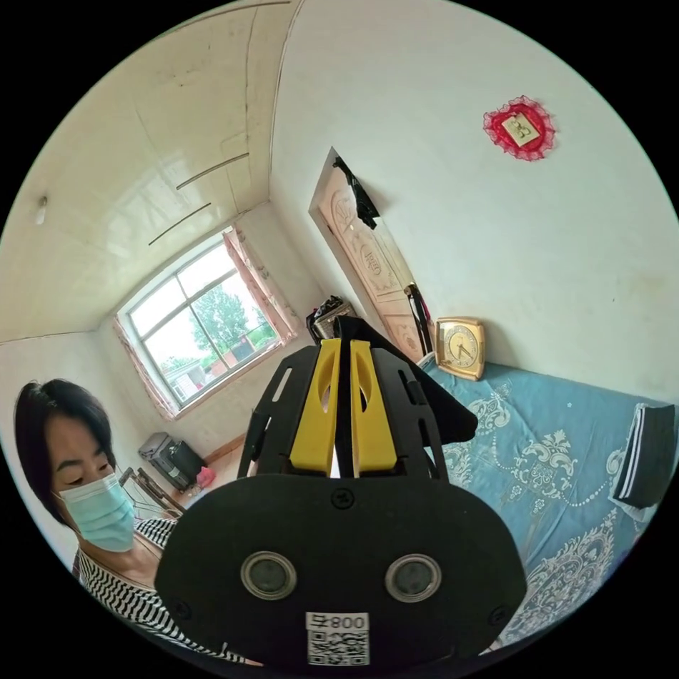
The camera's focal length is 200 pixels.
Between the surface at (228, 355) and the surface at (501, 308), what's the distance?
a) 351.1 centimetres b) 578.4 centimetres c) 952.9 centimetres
a) 351.1 centimetres
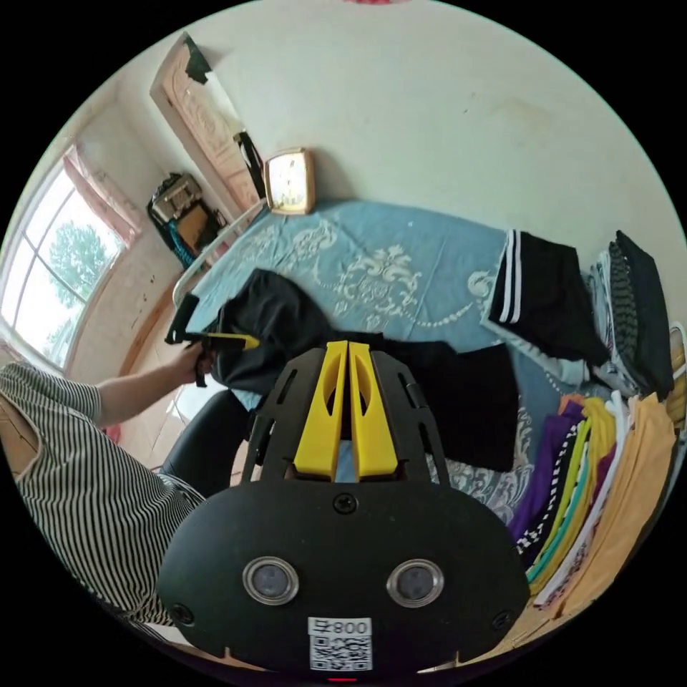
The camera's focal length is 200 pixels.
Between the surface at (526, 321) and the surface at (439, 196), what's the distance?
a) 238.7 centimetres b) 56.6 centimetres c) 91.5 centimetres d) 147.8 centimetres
b) 56.6 centimetres
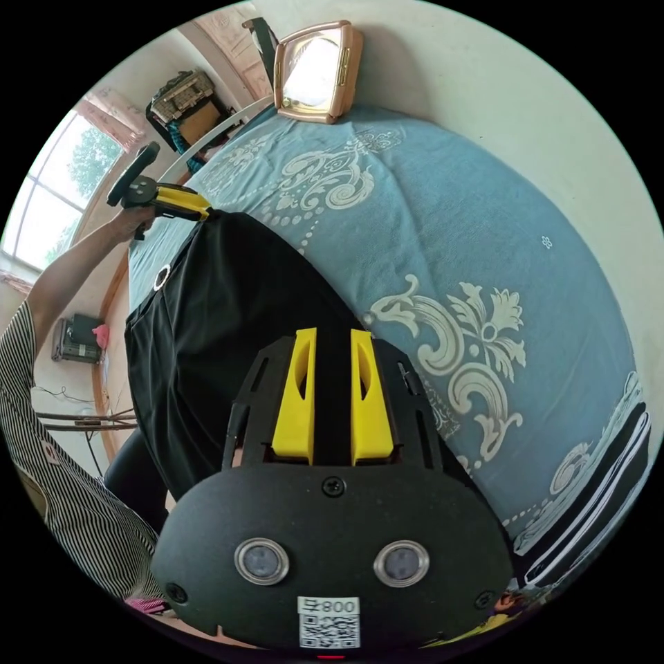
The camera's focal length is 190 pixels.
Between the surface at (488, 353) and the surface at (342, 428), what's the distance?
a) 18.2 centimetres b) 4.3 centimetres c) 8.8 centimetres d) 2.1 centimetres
a) 18.2 centimetres
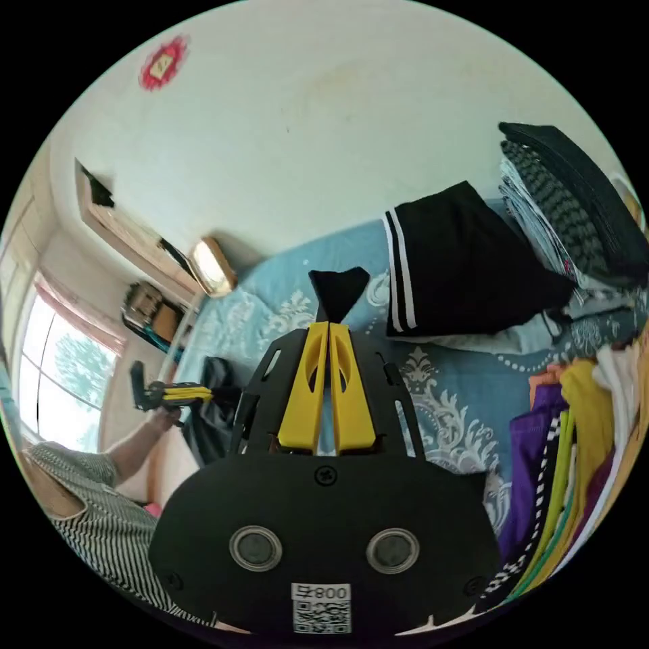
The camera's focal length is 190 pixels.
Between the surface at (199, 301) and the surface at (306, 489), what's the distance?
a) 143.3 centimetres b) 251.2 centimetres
a) 143.3 centimetres
